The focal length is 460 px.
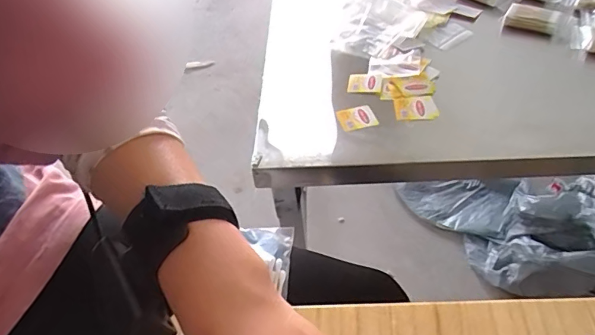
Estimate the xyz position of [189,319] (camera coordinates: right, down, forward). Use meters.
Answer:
(-0.052, 0.073, 0.226)

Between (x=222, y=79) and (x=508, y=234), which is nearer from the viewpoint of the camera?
(x=508, y=234)

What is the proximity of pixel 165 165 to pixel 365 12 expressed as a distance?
0.50 meters

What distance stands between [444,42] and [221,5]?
4.421ft

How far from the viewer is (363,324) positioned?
304 millimetres

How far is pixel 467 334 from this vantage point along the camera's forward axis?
0.29 m

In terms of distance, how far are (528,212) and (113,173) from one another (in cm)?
84.9

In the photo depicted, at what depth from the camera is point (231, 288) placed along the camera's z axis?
0.741 feet

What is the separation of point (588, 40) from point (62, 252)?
0.66m

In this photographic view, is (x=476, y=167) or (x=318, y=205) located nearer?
(x=476, y=167)

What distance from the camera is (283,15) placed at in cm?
82.1

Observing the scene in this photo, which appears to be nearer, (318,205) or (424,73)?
(424,73)

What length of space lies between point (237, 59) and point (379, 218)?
865 mm

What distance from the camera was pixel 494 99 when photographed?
623 millimetres

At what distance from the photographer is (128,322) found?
15.66 inches

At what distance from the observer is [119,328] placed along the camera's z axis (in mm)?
398

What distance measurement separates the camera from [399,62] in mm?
607

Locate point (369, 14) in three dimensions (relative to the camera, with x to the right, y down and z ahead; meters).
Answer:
(0.108, -0.231, 0.678)

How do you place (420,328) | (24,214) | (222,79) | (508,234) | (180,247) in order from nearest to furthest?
(180,247) < (420,328) < (24,214) < (508,234) < (222,79)

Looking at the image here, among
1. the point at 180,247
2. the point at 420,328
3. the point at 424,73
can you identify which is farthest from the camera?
the point at 424,73

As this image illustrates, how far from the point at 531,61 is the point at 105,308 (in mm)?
600

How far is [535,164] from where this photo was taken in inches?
19.13

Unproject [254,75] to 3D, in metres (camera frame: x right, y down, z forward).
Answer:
(-0.141, -0.303, 1.501)
